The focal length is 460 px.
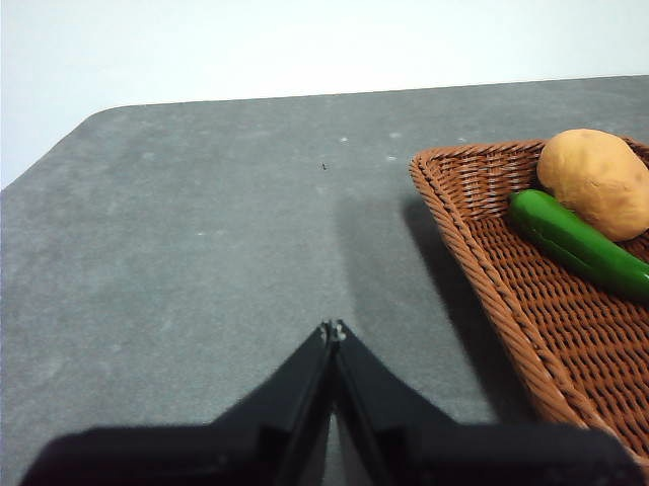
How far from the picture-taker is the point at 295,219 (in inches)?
16.36

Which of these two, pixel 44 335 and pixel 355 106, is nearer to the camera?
pixel 44 335

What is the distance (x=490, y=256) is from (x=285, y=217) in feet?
0.596

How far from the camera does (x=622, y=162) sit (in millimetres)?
321

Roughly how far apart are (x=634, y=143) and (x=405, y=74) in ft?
1.442

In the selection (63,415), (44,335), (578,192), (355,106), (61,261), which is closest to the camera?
(63,415)

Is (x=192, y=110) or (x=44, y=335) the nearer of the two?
(x=44, y=335)

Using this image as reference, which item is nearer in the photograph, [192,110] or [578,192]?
[578,192]

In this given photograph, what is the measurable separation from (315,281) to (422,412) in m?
0.258

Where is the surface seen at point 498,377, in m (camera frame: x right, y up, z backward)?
(0.093, -0.075, -0.260)

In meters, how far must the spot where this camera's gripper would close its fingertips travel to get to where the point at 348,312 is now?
0.187

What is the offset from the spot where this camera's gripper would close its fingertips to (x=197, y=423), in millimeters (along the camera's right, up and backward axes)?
(-71, -64, -116)

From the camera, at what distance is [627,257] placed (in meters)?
0.284

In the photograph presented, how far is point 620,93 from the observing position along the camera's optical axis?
2.232 ft

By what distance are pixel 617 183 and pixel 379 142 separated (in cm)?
29.7

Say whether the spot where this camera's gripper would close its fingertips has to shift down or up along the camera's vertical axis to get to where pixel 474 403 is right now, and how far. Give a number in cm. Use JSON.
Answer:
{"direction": "down", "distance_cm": 5.5}

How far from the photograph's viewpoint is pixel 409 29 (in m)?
0.708

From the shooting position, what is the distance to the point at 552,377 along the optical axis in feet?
0.610

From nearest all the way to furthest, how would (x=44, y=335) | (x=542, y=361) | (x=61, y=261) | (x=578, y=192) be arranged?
(x=542, y=361), (x=44, y=335), (x=578, y=192), (x=61, y=261)

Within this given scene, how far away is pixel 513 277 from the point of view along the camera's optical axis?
1.032 ft

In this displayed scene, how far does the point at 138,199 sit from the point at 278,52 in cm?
37.2

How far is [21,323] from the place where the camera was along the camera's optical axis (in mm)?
312

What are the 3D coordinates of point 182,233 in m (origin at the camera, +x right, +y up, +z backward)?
(-0.131, 0.009, -0.402)

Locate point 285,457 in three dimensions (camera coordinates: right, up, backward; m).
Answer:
(-0.007, -0.032, -0.069)

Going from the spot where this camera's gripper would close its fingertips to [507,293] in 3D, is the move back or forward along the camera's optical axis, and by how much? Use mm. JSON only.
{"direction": "forward", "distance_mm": 101}

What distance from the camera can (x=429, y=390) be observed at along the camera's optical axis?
0.833 feet

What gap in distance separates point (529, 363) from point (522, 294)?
12.0cm
